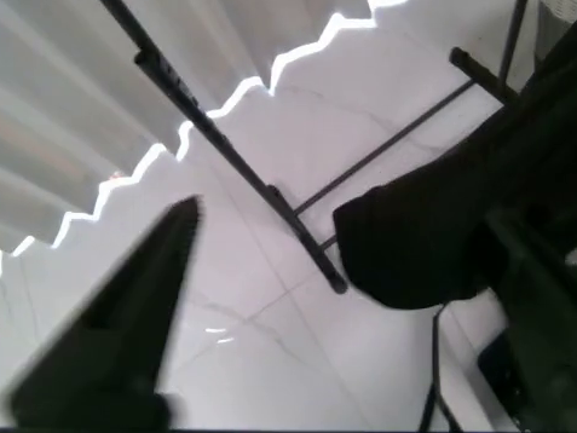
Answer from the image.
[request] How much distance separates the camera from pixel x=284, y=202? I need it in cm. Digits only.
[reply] 122.1
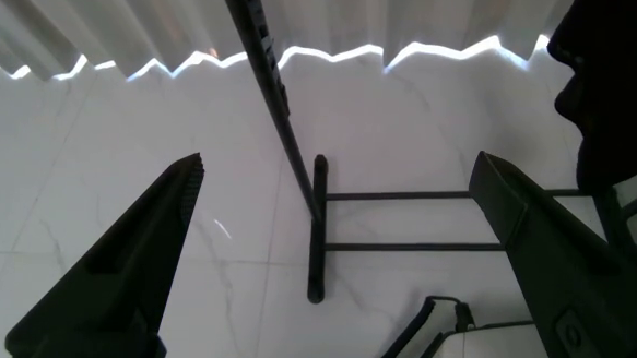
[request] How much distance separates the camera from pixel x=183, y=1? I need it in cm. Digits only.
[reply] 105.0
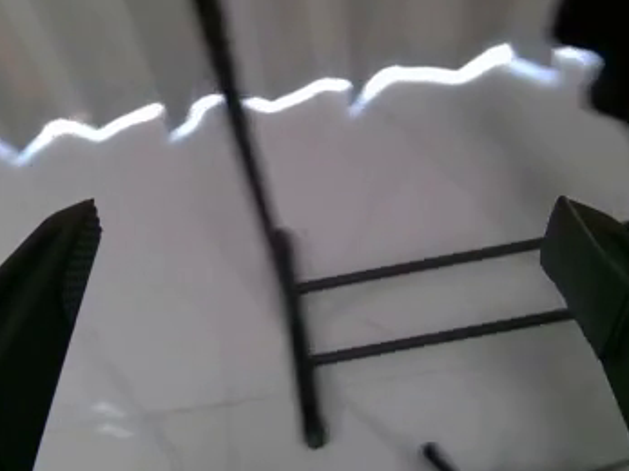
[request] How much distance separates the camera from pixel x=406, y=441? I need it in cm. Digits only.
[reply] 92.3
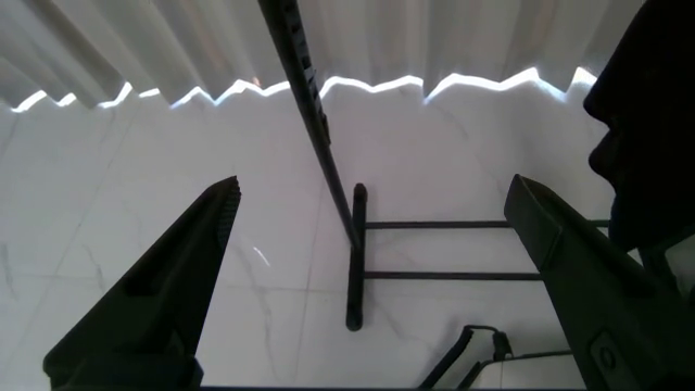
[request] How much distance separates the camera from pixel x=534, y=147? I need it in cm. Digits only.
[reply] 104.3
